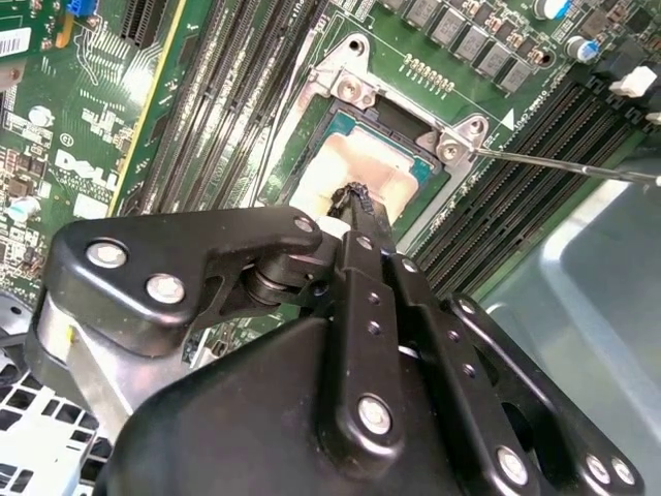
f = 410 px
For this image, determine the depth of the spot at pixel (563, 110). [centimetres] Format: JSON
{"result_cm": 15.6}

If I drew a straight line from the spot at pixel (563, 110) to the spot at pixel (278, 169), how long would it be? [centimetres] Format: JSON
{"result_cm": 11.4}

The spot at pixel (495, 464) is it farther from camera than the spot at pixel (209, 113)? Format: JSON
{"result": false}

How far back from the lens is the spot at pixel (158, 30)? [centimetres] Format: JSON
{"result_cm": 14.2}

For my depth test, please say which of the spot at pixel (189, 303) and the spot at pixel (481, 32) is the farther object. Format: JSON
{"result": "spot at pixel (481, 32)"}

Estimate the distance that separates the spot at pixel (209, 113) and the spot at pixel (495, 464). [centimetres] Format: JSON
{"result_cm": 14.5}

is the spot at pixel (278, 169) closer than 9 cm to the camera
Format: JSON
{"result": false}

How far are the spot at pixel (481, 32) and the spot at pixel (158, 30) from each other? [centimetres] Format: JSON
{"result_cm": 11.2}

